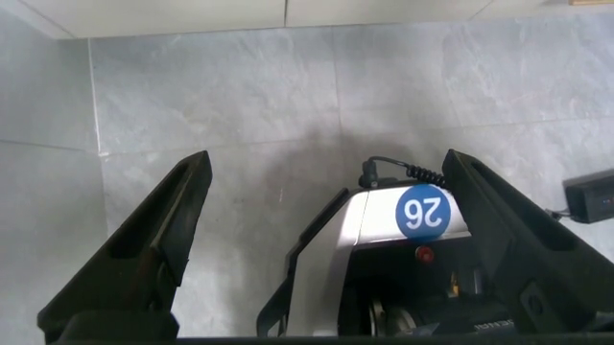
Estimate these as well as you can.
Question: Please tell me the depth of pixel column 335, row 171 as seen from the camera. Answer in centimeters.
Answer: 76.7

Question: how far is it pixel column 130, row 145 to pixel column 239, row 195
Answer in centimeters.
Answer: 28.0

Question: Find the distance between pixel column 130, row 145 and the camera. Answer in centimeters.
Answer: 73.9

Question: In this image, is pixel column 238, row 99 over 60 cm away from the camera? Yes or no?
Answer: Yes

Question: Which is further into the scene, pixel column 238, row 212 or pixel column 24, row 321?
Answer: pixel column 238, row 212

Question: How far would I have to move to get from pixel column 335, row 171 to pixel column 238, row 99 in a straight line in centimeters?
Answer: 29.0

